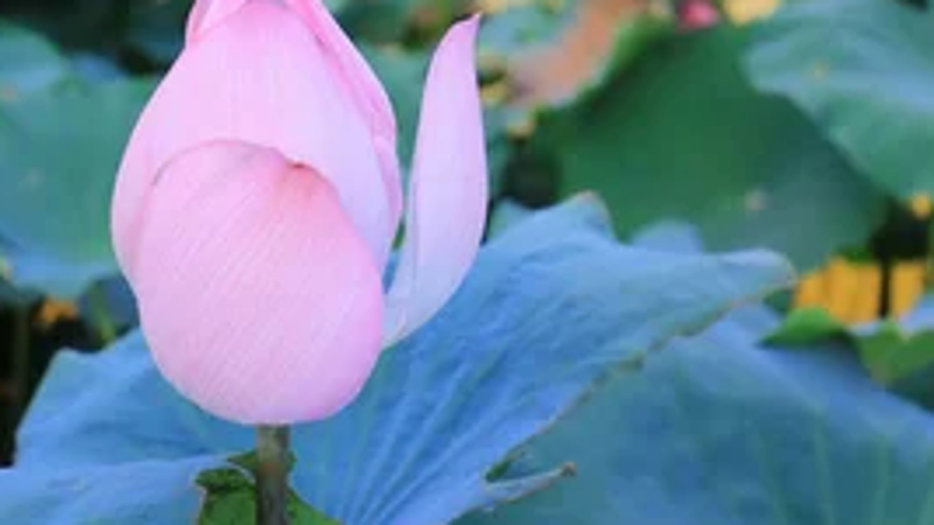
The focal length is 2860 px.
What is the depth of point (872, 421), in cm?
99.2
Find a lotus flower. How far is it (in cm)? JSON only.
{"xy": [292, 201], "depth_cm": 74.0}
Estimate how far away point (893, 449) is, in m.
0.986
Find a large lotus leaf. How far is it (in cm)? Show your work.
Location: (428, 383)
Opposite edges: (22, 460), (785, 278)
Size in the image = √((785 - 22)² + (460 - 278)²) = 784 px
Actual size ≈ 22.0 cm
Depth = focal length × actual size / size in the image = 2860 × 22.0 / 784 = 80.3 cm
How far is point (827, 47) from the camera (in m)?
1.203
